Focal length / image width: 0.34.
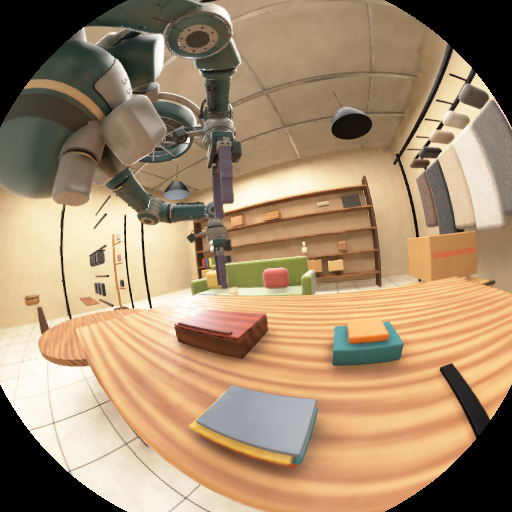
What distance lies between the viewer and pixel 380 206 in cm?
393.5

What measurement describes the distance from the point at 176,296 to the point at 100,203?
12.805 feet

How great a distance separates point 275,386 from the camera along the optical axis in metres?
0.233

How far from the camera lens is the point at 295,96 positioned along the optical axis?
89.47 inches

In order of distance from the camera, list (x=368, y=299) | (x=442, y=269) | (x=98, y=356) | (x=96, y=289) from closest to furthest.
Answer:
(x=98, y=356)
(x=368, y=299)
(x=442, y=269)
(x=96, y=289)

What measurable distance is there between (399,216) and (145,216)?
5.627 meters

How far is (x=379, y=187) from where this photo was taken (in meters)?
3.888

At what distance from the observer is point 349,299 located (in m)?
0.635

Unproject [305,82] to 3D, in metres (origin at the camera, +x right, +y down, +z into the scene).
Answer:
(0.822, -2.881, 1.740)

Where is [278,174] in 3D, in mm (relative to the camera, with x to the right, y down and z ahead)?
(737, -2671, 5201)

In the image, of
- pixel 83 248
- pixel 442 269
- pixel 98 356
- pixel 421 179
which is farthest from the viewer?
pixel 83 248

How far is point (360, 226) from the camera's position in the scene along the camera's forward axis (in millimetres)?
3575

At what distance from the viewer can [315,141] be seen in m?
3.878

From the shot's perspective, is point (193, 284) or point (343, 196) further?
point (343, 196)

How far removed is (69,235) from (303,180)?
23.148 ft

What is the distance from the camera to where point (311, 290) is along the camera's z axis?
2.231 meters

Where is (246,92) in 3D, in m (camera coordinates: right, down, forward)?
(-0.174, -2.989, 2.149)

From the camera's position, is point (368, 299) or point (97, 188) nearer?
point (368, 299)

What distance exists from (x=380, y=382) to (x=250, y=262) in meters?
3.057

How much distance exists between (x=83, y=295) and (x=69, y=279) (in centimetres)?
60.1

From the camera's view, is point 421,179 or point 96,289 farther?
point 96,289

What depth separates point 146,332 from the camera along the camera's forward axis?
0.480 m

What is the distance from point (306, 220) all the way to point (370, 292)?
146.20 inches
